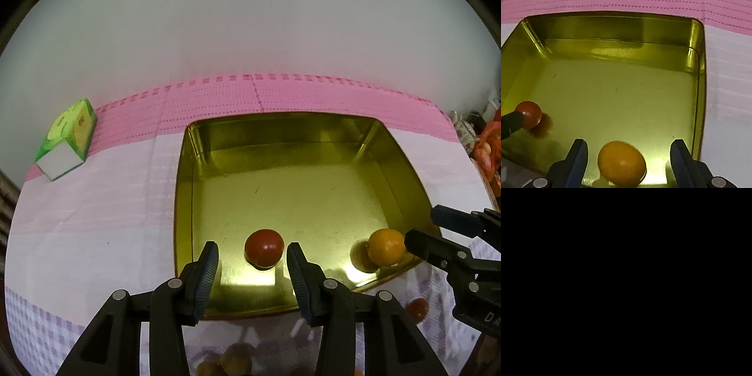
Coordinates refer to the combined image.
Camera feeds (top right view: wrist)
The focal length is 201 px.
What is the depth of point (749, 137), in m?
0.17
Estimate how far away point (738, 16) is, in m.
0.26
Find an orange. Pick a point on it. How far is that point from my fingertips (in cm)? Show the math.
Where the fingertips would meet: pixel (630, 147), depth ≈ 12.9 cm
Orange: pixel (622, 163), depth ≈ 14.4 cm
Forward = object depth - fingertip depth = 14.4 - 12.9 = 1.5 cm
Right of the fingertips ≈ -0.6 cm
Down from the fingertips ≈ 1.7 cm
Total distance = √(forward² + right² + down²) = √(1.5² + (-0.6)² + 1.7²) = 2.3 cm
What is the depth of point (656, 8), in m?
0.28
